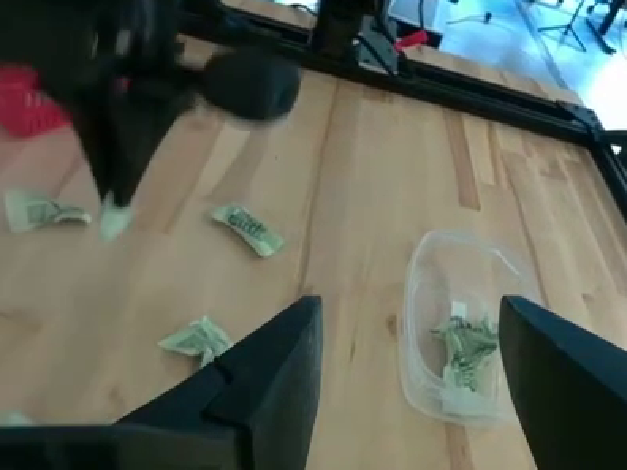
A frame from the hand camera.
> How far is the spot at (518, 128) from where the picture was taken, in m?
It's 0.646 m away.
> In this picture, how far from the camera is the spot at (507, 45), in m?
3.396 m from the camera.
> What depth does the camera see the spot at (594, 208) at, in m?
Estimated at 0.548 m.
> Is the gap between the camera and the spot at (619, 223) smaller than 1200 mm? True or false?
true
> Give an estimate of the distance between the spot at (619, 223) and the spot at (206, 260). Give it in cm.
The distance is about 44.4 cm.
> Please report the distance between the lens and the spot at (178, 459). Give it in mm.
Maybe 45 mm.
